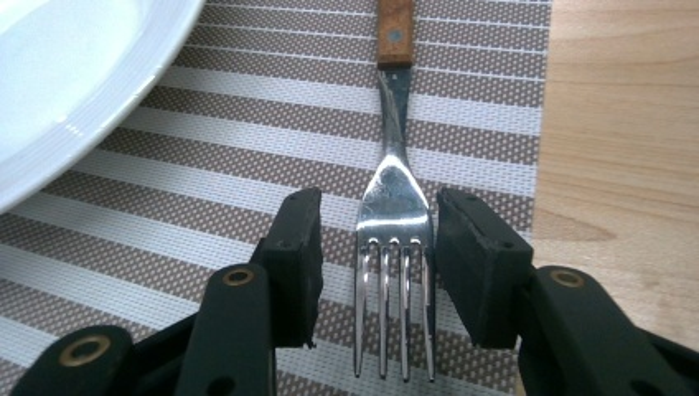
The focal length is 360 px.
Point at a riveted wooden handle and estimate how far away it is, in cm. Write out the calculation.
Location: (394, 56)
Opposite edges: (378, 34), (411, 34)
Apparent size = 411 - 378 = 33 px
Actual size ≈ 1.2 cm
Depth = focal length * actual size / apparent size = 360 * 1.2 / 33 = 13.1 cm
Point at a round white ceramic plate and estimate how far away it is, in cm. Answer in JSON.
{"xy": [88, 50], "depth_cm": 16.1}
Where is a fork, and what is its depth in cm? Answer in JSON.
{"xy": [394, 223], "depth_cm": 9.5}
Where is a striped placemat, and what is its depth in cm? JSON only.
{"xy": [251, 127], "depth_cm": 13.8}
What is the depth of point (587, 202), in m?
0.110
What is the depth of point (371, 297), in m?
0.105
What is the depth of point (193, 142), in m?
0.140
